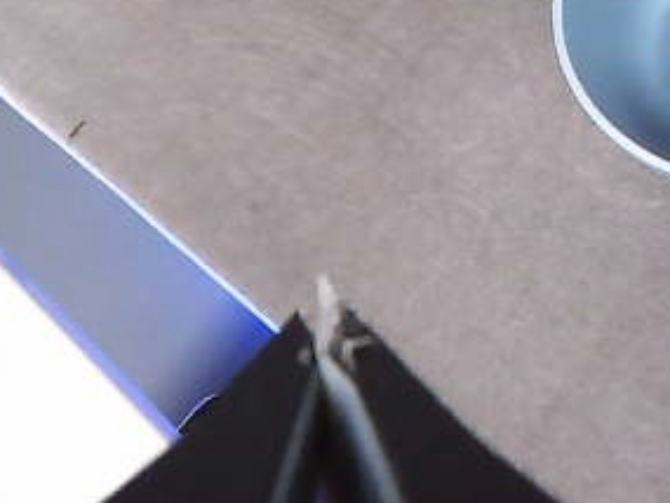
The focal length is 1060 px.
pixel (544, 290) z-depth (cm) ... 36.3
